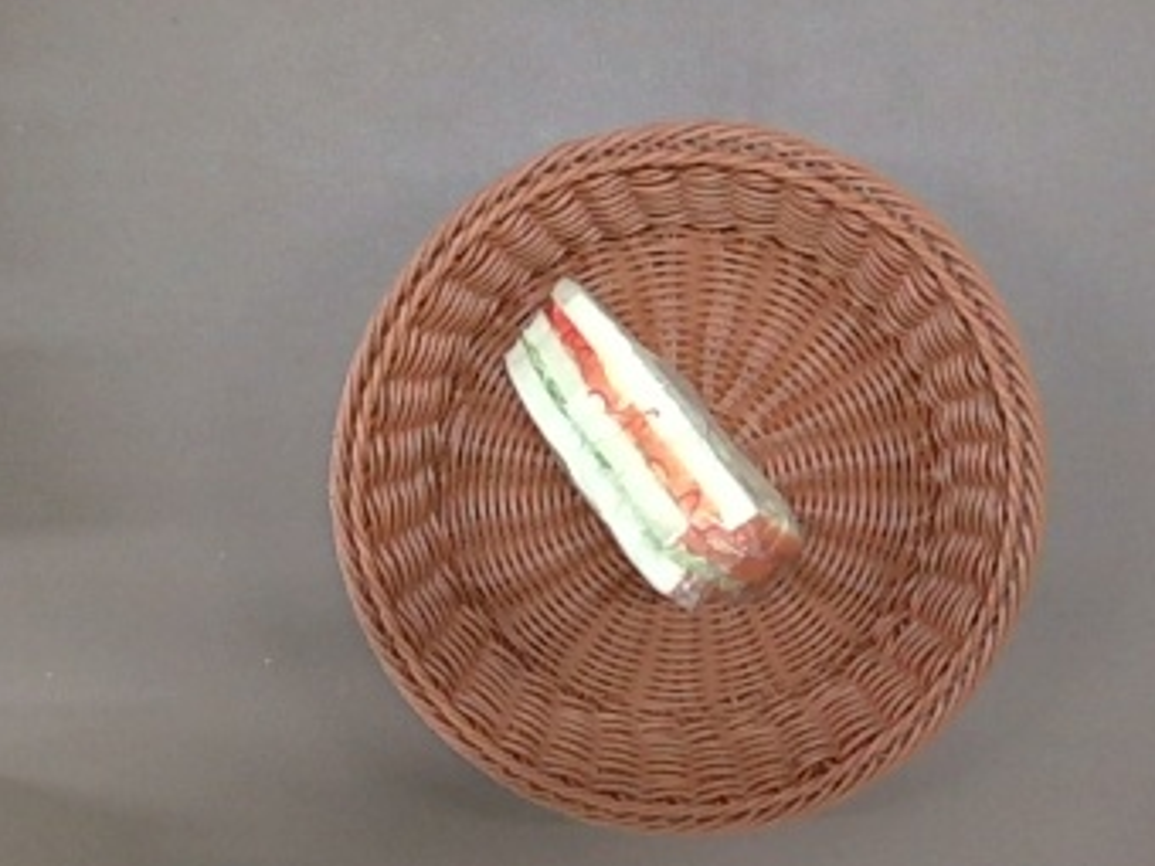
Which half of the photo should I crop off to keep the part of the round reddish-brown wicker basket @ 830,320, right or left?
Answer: Left
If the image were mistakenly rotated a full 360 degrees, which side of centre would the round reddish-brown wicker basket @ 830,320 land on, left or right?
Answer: Right
